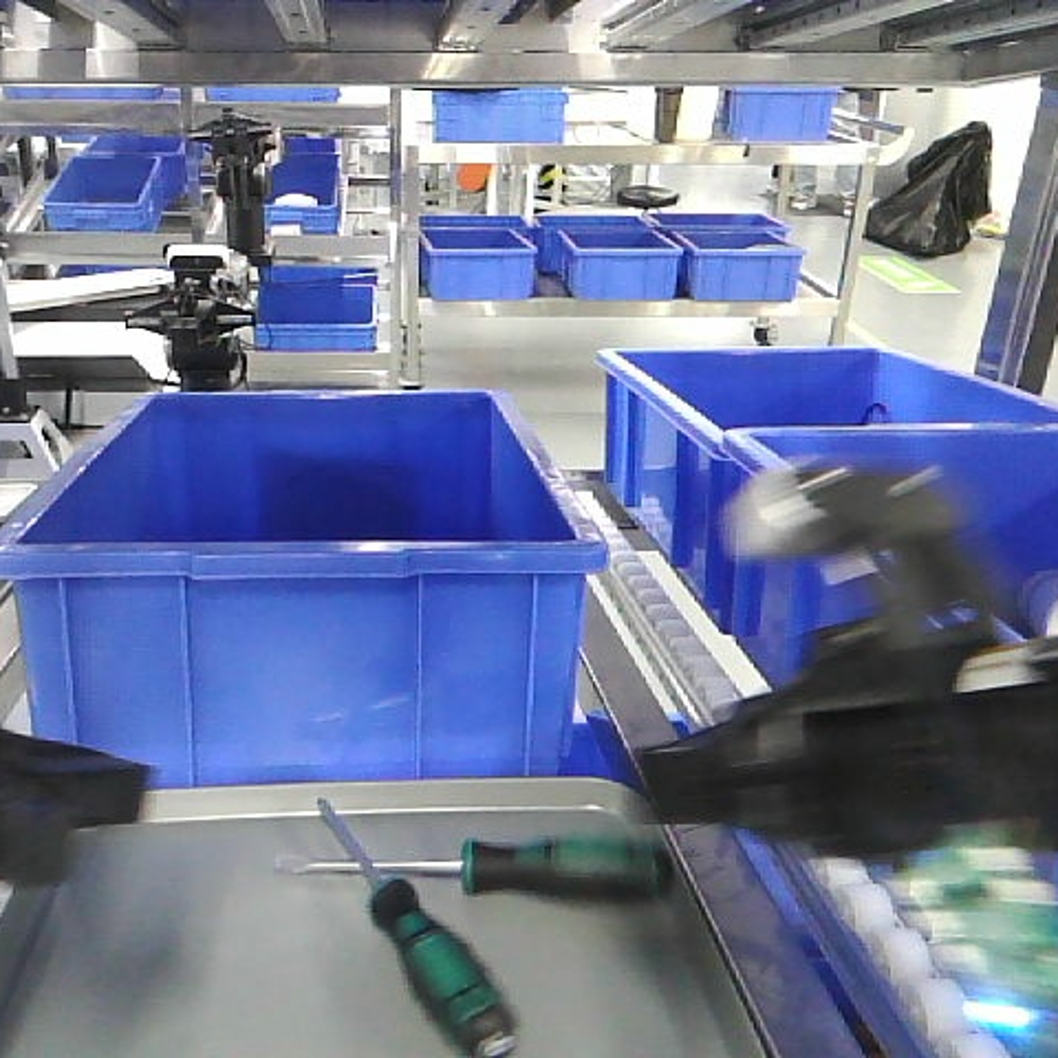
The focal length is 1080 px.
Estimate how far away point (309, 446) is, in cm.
105.6
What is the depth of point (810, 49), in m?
1.138
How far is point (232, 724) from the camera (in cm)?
65.2
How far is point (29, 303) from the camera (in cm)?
180.5
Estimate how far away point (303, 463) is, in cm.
106.3
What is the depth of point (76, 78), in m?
1.092
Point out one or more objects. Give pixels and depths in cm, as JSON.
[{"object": "large steel tray", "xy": [208, 878], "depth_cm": 59.4}]
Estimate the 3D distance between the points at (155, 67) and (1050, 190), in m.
0.888
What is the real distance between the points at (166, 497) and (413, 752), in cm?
48.4
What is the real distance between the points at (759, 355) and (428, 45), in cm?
52.6
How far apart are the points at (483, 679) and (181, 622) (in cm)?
18.1
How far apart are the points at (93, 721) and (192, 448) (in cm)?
44.6
